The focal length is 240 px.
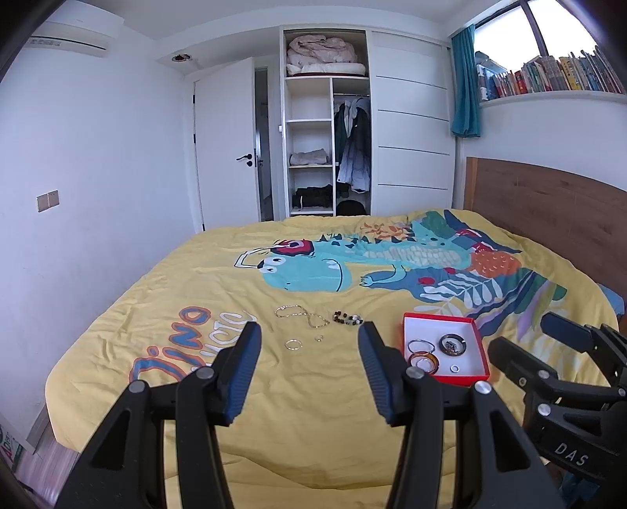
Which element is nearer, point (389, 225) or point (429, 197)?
point (389, 225)

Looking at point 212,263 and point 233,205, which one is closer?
point 212,263

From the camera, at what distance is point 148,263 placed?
68.28 inches

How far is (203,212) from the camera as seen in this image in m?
2.43

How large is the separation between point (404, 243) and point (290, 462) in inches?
40.95

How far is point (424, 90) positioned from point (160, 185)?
2421mm

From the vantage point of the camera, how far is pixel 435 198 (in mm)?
1753

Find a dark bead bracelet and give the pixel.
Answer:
(348, 317)

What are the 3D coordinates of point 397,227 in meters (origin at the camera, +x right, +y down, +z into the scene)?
(0.502, -0.211, 1.305)

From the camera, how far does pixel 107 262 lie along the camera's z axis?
4.082 ft

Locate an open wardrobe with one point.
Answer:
(327, 129)

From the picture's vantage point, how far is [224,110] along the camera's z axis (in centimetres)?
183.6

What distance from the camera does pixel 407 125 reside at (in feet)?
4.99

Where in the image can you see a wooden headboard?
(548, 210)

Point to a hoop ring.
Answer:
[294,344]

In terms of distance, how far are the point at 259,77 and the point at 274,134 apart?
2.287ft

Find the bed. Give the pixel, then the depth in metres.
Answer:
(235, 282), 0.818 metres

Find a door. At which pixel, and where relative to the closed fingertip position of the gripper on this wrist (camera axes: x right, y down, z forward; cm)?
[228, 156], offset (-76.7, -104.2, 187.9)

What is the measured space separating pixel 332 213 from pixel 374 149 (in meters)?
0.62

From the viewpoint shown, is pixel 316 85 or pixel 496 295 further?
pixel 316 85

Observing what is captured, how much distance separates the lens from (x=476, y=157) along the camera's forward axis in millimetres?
1344

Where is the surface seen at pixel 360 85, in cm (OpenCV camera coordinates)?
(40.8, -145.0, 153.5)

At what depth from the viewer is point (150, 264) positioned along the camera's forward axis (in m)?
1.75
